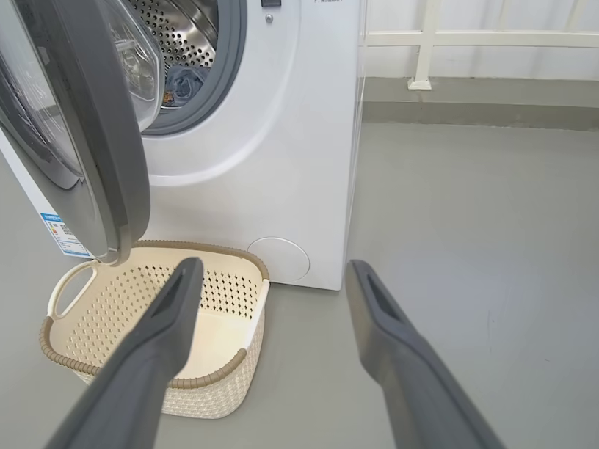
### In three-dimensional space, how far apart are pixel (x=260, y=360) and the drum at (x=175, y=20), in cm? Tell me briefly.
Going straight from pixel (x=260, y=360) to the drum at (x=175, y=20) covers 61.8 cm.

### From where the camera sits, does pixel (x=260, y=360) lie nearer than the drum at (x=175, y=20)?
Yes.

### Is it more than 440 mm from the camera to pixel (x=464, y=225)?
Yes.

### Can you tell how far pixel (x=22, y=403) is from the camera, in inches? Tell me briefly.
The range from the camera to pixel (x=22, y=403) is 18.5 in.

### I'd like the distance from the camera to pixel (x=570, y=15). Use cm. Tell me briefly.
The depth of pixel (x=570, y=15) is 94.8 cm.

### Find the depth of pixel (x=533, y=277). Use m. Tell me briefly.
Pixel (x=533, y=277) lies at roughly 0.617 m from the camera.

